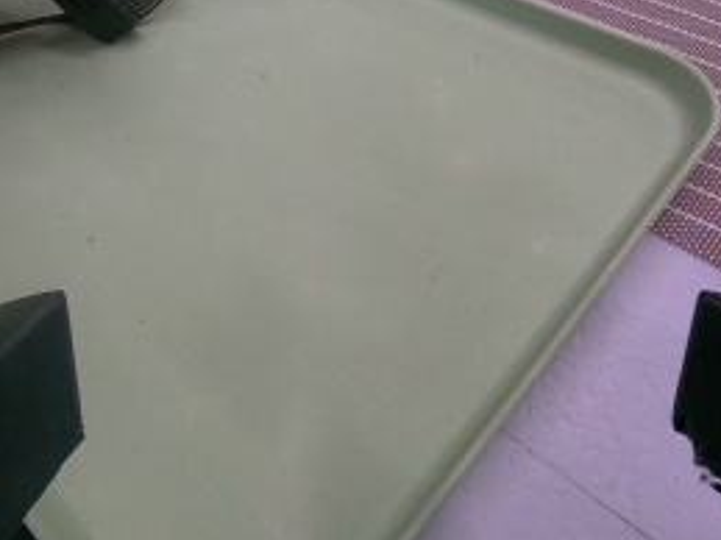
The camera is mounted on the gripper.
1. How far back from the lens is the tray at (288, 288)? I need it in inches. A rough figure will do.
Approximately 8 in
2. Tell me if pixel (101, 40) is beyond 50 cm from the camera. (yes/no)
No
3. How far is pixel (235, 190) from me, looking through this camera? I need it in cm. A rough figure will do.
Approximately 23 cm
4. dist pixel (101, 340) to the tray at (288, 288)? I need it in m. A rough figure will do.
Approximately 0.07 m
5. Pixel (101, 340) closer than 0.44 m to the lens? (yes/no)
Yes
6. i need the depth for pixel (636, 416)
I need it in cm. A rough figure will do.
Approximately 18 cm
